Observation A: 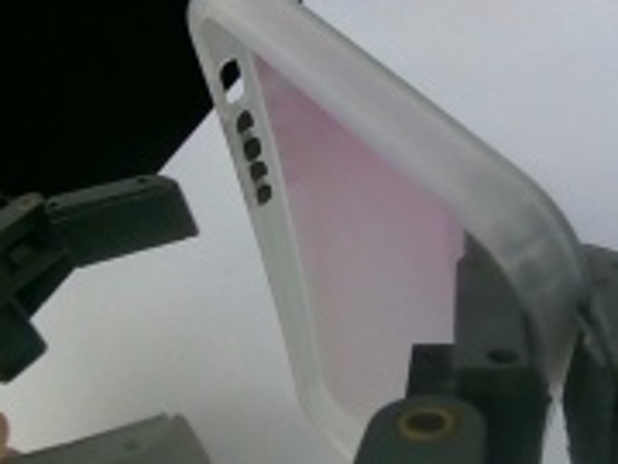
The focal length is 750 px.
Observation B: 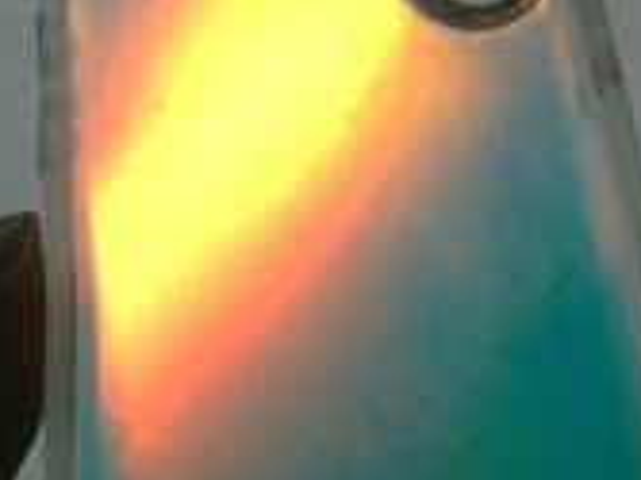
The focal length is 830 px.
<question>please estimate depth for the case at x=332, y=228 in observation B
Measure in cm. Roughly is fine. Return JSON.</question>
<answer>{"value_cm": 9}</answer>
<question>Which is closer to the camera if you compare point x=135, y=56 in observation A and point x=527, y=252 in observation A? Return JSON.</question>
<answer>{"value": "point x=527, y=252 in observation A"}</answer>
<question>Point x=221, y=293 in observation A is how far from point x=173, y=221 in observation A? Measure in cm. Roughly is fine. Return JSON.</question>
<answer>{"value_cm": 15}</answer>
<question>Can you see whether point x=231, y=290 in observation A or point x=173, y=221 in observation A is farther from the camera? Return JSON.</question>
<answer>{"value": "point x=231, y=290 in observation A"}</answer>
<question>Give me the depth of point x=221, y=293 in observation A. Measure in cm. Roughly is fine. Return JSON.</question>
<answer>{"value_cm": 41}</answer>
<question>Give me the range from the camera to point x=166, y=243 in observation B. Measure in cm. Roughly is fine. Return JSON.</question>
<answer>{"value_cm": 9}</answer>
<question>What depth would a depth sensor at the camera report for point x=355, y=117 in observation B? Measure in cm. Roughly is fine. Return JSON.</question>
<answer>{"value_cm": 9}</answer>
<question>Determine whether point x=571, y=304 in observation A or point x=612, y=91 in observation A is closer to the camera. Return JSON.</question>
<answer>{"value": "point x=571, y=304 in observation A"}</answer>
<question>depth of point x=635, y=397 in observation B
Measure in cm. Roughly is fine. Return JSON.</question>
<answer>{"value_cm": 8}</answer>
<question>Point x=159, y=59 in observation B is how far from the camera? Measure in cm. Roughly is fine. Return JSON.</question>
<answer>{"value_cm": 9}</answer>
